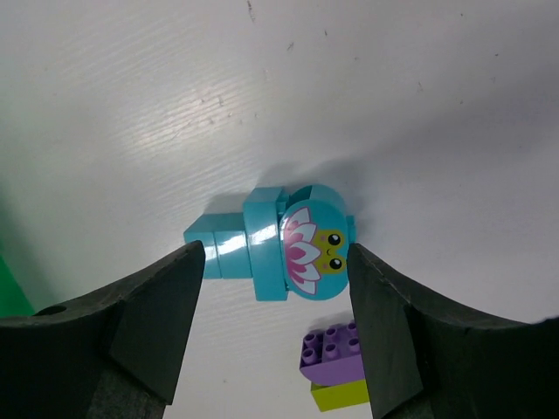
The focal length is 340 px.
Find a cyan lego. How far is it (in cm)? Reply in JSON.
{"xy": [288, 240], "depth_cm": 19.4}
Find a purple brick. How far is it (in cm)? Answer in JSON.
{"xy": [330, 361], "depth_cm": 21.6}
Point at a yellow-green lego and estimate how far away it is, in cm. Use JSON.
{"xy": [352, 393], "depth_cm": 22.3}
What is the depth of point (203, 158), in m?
0.22
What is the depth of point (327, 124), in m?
0.20
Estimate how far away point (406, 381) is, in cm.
7.5
